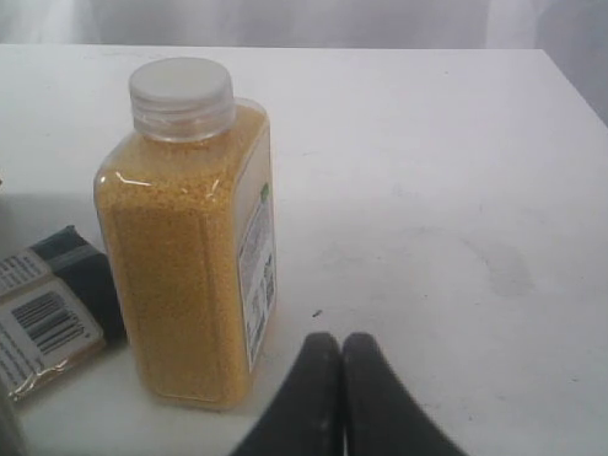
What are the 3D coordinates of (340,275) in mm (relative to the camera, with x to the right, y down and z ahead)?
(24, 31, 387)

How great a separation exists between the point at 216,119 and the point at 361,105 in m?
0.353

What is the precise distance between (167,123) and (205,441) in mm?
154

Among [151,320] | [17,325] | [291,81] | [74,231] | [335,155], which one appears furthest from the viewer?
[291,81]

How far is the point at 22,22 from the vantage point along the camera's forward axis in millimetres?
792

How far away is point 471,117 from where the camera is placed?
561mm

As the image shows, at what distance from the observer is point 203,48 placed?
707mm

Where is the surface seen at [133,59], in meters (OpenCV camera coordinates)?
(-0.187, -0.185, 0.674)

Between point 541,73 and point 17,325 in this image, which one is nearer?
point 17,325

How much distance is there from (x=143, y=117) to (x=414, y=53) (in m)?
0.507

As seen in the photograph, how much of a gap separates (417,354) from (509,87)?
380mm

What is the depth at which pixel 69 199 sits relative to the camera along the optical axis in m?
0.455

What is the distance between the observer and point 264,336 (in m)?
0.333

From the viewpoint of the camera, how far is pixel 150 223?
23.9cm

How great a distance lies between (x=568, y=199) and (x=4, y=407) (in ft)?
1.296

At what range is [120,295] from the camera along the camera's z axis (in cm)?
26.7

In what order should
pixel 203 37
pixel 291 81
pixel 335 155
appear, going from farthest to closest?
pixel 203 37 → pixel 291 81 → pixel 335 155

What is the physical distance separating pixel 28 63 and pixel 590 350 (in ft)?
2.005

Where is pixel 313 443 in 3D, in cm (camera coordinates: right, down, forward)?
(0.1, 2.8, 8.0)

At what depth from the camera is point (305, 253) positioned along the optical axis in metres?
0.405

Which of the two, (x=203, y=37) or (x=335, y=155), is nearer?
(x=335, y=155)

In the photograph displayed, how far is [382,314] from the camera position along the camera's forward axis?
1.182 feet

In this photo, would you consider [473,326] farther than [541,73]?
No
